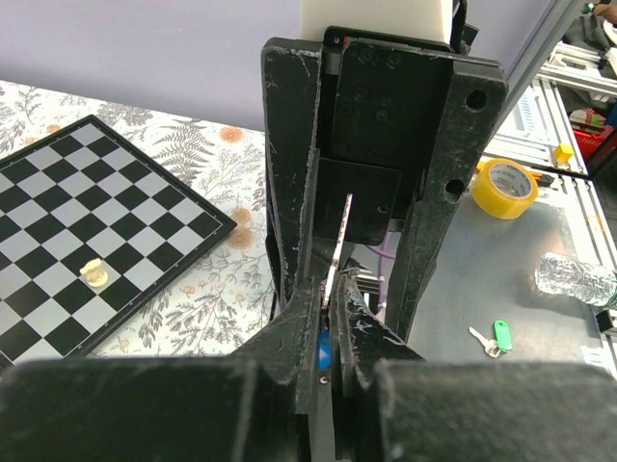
**Question:** Depth estimate for pixel (x=359, y=320), please. Measure in inches. Answer in a sentence.
**Answer:** Pixel (x=359, y=320) sits about 3.9 in away.

**Question:** Depth estimate for pixel (x=32, y=223), please. Measure in inches. Answer in a sentence.
**Answer:** Pixel (x=32, y=223) sits about 22.4 in away.

**Question:** Depth estimate for pixel (x=272, y=92), please. Measure in inches. Answer in a sentence.
**Answer:** Pixel (x=272, y=92) sits about 5.9 in away.

**Question:** Depth estimate for pixel (x=430, y=212), please. Measure in inches. Answer in a sentence.
**Answer:** Pixel (x=430, y=212) sits about 6.1 in away.

**Question:** Depth estimate for pixel (x=209, y=75), please. Measure in inches. Answer in a sentence.
**Answer:** Pixel (x=209, y=75) sits about 27.7 in away.

**Question:** Depth estimate for pixel (x=442, y=78), please. Measure in inches. Answer in a sentence.
**Answer:** Pixel (x=442, y=78) sits about 5.9 in away.

